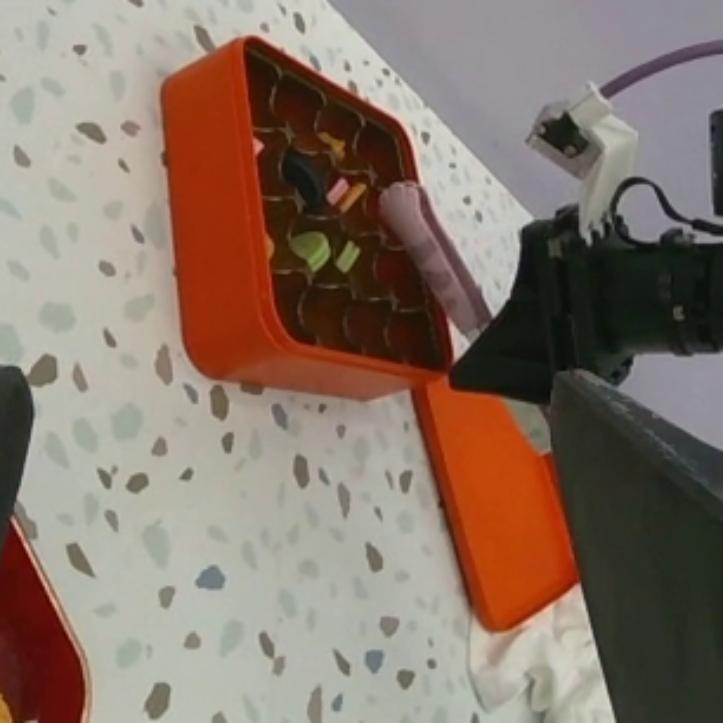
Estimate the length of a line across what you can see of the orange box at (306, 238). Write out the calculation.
Real size ≈ 19.7 cm
Opposite edges: (289, 57), (321, 394)
Size in pixels = √((321 - 289)² + (394 - 57)²) = 339 px
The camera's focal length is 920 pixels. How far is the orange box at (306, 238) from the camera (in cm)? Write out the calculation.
Distance from the camera = focal length · real size / size in pixels = 920 · 19.7 / 339 = 53.5 cm
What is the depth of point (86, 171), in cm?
45.7
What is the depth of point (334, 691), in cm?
47.7
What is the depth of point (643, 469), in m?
0.105
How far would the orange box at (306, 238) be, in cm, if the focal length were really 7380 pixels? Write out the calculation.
Distance from the camera = focal length · real size / size in pixels = 7380 · 19.7 / 339 = 428.9 cm
